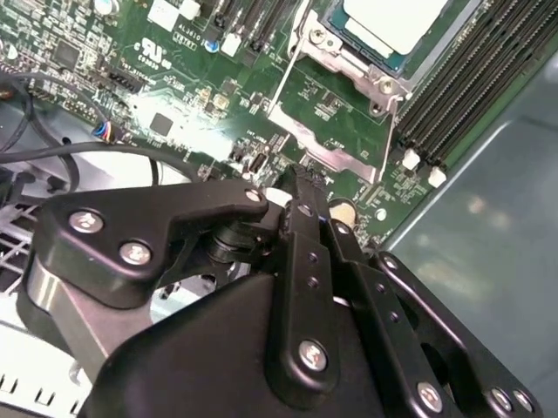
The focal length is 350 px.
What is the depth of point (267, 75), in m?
0.189
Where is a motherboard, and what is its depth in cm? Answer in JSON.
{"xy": [370, 93], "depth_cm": 19.0}
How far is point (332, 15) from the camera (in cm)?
17.0
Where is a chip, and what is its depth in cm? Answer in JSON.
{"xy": [66, 56], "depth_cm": 18.2}
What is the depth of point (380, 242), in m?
0.238
